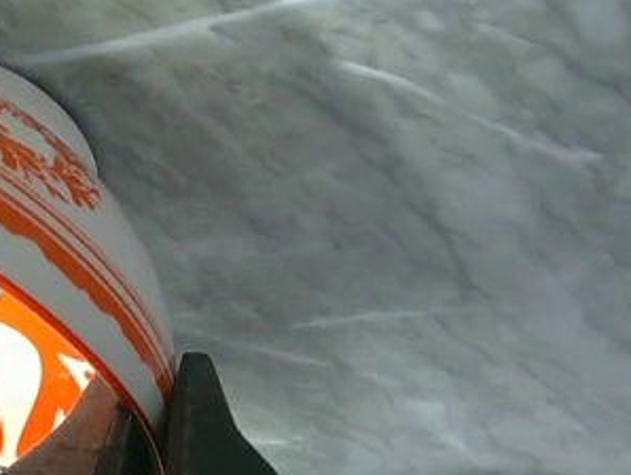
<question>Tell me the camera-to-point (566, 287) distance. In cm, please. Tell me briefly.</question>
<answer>The range from the camera to point (566, 287) is 16.8 cm.</answer>
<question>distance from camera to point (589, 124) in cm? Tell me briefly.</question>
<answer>The distance between the lens and point (589, 124) is 14.1 cm.</answer>
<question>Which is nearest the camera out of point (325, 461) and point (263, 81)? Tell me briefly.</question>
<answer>Point (325, 461) and point (263, 81) differ in depth, and the closer of them is point (263, 81).</answer>
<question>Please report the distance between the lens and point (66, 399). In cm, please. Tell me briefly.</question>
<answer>In camera coordinates, point (66, 399) has a depth of 15.7 cm.</answer>
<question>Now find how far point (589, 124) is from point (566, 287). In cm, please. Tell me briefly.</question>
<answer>As the crow flies, point (566, 287) to point (589, 124) is 3.9 cm.</answer>
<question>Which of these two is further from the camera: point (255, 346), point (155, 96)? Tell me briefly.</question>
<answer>Checking point (255, 346) against point (155, 96), the farther from the camera turns out to be point (255, 346).</answer>
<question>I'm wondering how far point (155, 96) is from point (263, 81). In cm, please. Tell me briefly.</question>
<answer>Straight-line distance, point (263, 81) to point (155, 96): 2.1 cm.</answer>
